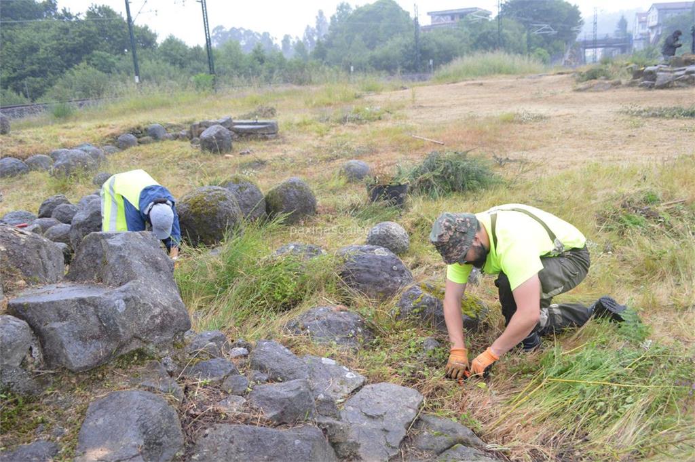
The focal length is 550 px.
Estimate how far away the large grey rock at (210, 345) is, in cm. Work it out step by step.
Opposite edges: (186, 346), (229, 346)
Physical size ≈ 23.2 cm
Size in pixels = 229 − 186 = 43 px
Depth = focal length × physical size / size in pixels = 550 × 23.2 / 43 = 296.7 cm
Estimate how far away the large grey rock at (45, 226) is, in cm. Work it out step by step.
Opposite edges: (33, 231), (55, 218)
Physical size ≈ 29.3 cm
Size in pixels = √((55 − 33)² + (231 − 218)²) = 26 px
Depth = focal length × physical size / size in pixels = 550 × 29.3 / 26 = 619.8 cm
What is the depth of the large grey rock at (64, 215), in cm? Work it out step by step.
Opposite edges: (71, 203), (61, 222)
Physical size ≈ 25.9 cm
Size in pixels = √((71 − 61)² + (222 − 203)²) = 21 px
Depth = focal length × physical size / size in pixels = 550 × 25.9 / 21 = 678.3 cm
